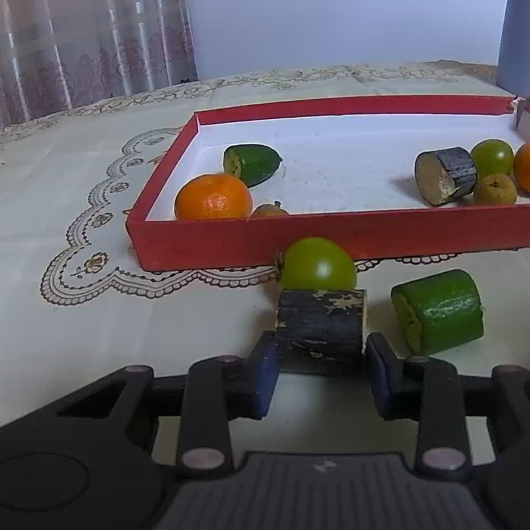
> In the frame, is the tray near (x=343, y=181) to the right or to the left of the cut green fruit near (x=438, y=309)?
left
> In terms of the image's left and right, which way does the cut green fruit near (x=438, y=309) go to reach the green tomato-like fruit near (x=312, y=263)?
left
> When the tray near (x=343, y=181) is moved to the green tomato-like fruit near (x=312, y=263), is the motion up or down in the image?
down
> With the camera as the reference point, is the tray near (x=343, y=181) closer or farther than the green tomato-like fruit near (x=312, y=263)?
farther
> If the gripper fingers can only open to 2 cm, is the cut green fruit near (x=438, y=309) too wide to fit between them?
yes
> Taking the cut green fruit near (x=438, y=309) as the reference, is the tray near (x=343, y=181) farther or closer from the camera's point of view?
farther
> In the image, should the cut green fruit near (x=438, y=309) move up or down to reach the tray near (x=343, y=181)?
up
